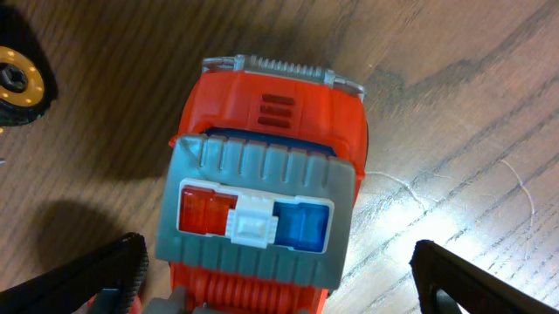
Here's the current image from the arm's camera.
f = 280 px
Quick one: lateral offset from the jaws to the red-and-blue toy vehicle, in cm?
=> From here, 0.2 centimeters left.
Looking through the gripper camera, what's the vertical distance between the gripper's aim line and the red-and-blue toy vehicle, in cm?
=> Move 4.0 centimeters up.
